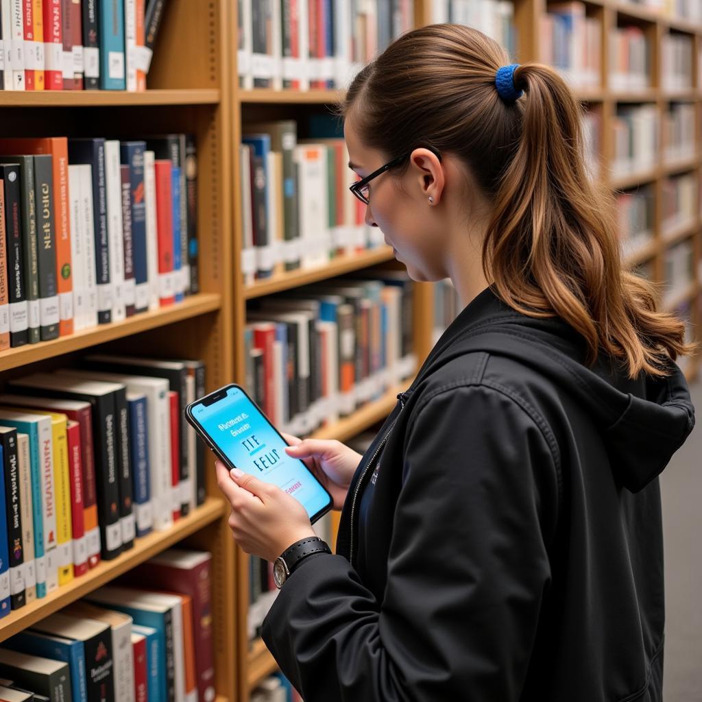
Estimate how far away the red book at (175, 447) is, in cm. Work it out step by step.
Edge pixels: (172, 390), (177, 519)
Actual size ~ 23.4 cm
Size in the image = sqrt((177 - 172)**2 + (519 - 390)**2) = 129 px
Focal length ~ 940 px
Depth = focal length * actual size / size in the image = 940 * 23.4 / 129 = 170.5 cm
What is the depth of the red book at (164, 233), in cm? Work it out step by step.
Edge pixels: (163, 160), (166, 306)
Actual size ~ 25.7 cm
Size in the image = sqrt((166 - 163)**2 + (306 - 160)**2) = 146 px
Depth = focal length * actual size / size in the image = 940 * 25.7 / 146 = 165.5 cm
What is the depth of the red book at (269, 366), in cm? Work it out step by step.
Edge pixels: (267, 322), (275, 426)
Actual size ~ 21.8 cm
Size in the image = sqrt((275 - 267)**2 + (426 - 322)**2) = 104 px
Depth = focal length * actual size / size in the image = 940 * 21.8 / 104 = 197.0 cm
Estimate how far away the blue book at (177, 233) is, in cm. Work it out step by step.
Edge pixels: (176, 165), (178, 301)
Actual size ~ 24.4 cm
Size in the image = sqrt((178 - 176)**2 + (301 - 165)**2) = 136 px
Depth = focal length * actual size / size in the image = 940 * 24.4 / 136 = 168.6 cm
